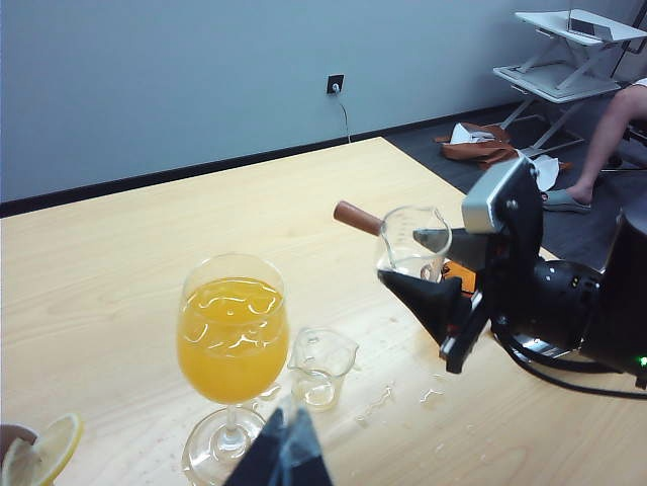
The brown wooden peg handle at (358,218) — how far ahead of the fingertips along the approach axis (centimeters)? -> 29.5 cm.
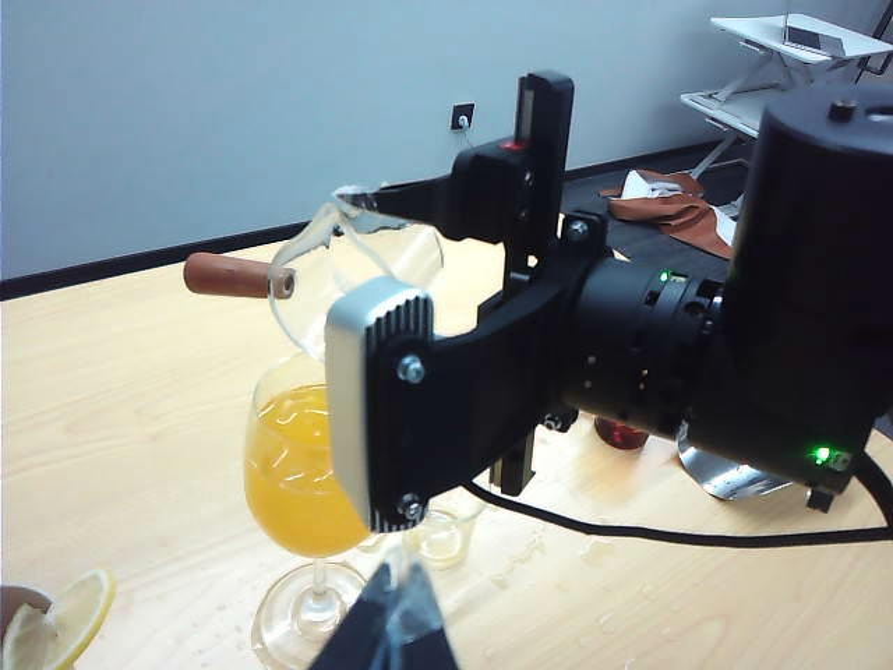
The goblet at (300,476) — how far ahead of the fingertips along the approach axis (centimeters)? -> 15.4 cm.
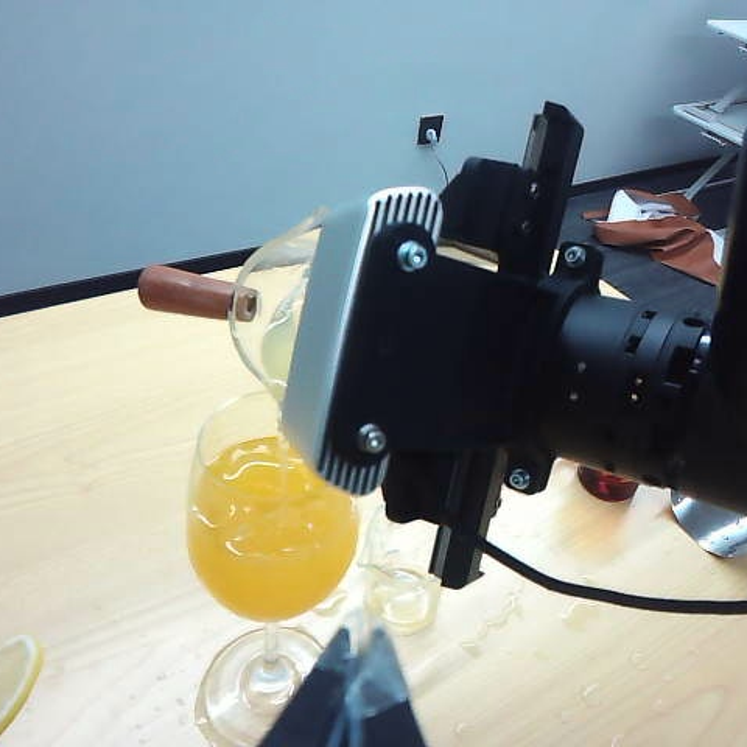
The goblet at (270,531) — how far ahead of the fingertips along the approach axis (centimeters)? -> 15.5 cm.
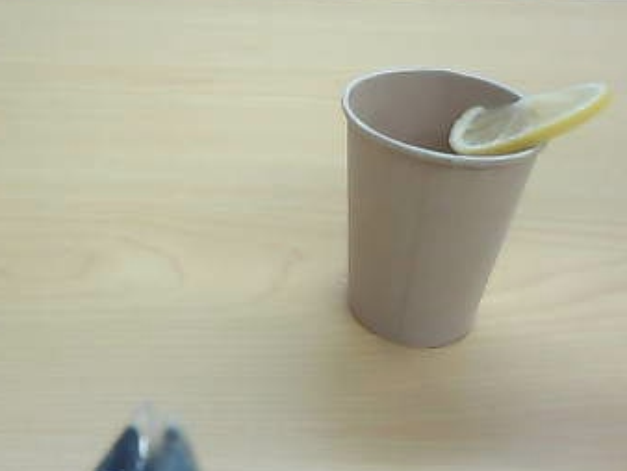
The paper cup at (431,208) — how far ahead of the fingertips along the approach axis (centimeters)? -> 18.1 cm.
